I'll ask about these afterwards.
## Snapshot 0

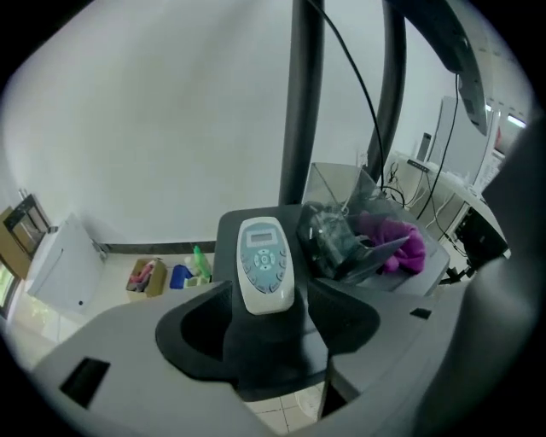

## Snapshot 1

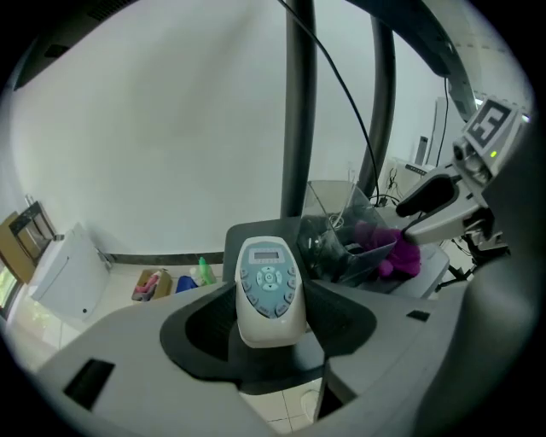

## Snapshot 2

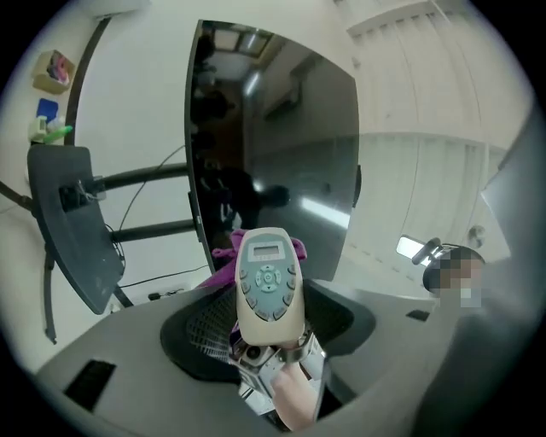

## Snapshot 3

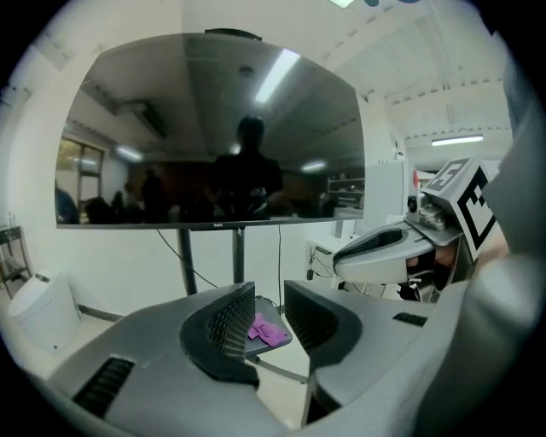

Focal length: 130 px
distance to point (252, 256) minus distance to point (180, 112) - 26.5 inches.
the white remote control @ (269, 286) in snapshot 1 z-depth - 3.3 inches.
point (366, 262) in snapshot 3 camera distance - 3.8 inches.
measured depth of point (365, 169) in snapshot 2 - 43.7 inches.
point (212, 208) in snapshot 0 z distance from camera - 26.6 inches.
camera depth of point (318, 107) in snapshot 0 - 6.1 inches.
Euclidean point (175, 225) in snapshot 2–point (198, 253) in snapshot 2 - 19.9 inches.
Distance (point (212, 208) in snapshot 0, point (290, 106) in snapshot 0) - 25.3 inches.
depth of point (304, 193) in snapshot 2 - 17.7 inches.
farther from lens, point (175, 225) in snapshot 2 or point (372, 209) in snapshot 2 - Point (372, 209) in snapshot 2.
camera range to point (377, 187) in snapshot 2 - 40.7 inches.
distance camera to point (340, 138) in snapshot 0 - 20.7 inches.
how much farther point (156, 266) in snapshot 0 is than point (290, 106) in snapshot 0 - 18.9 inches.
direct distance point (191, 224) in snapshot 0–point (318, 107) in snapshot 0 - 32.0 inches.
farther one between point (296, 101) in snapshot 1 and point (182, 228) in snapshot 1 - Point (182, 228) in snapshot 1.
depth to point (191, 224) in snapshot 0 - 27.7 inches.
